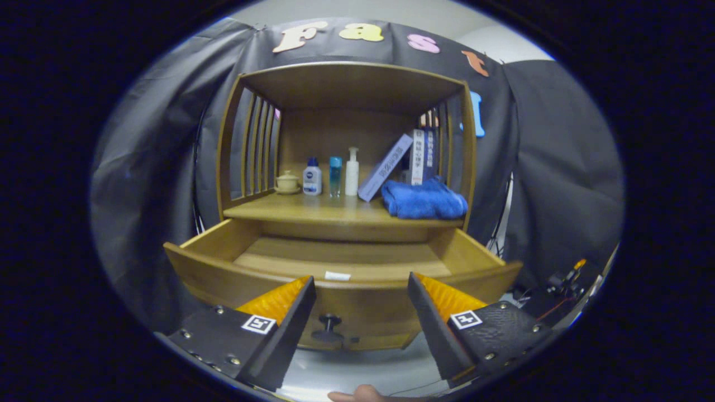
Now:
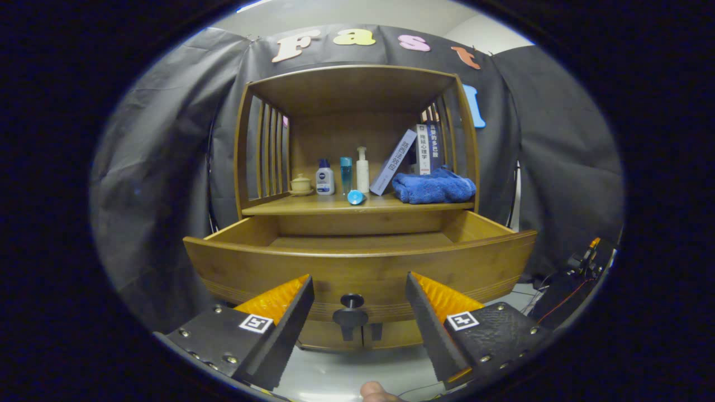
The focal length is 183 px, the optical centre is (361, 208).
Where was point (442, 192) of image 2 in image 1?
[432, 210]
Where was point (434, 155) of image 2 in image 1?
[429, 164]
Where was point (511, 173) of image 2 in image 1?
[503, 184]
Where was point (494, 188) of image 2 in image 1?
[484, 200]
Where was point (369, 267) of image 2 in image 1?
[348, 298]
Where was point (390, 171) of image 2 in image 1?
[380, 177]
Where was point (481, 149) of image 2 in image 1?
[477, 159]
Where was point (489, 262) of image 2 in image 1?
[470, 294]
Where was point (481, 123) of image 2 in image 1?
[481, 132]
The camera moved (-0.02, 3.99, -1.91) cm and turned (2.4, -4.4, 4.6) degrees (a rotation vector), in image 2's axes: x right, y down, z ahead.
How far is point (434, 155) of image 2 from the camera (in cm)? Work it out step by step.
In image 1: (429, 164)
Lens distortion: too large to triangulate
Depth by eye ≈ 50.5 cm
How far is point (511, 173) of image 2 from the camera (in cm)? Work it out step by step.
In image 1: (503, 184)
Lens distortion: too large to triangulate
Depth by eye ≈ 74.2 cm
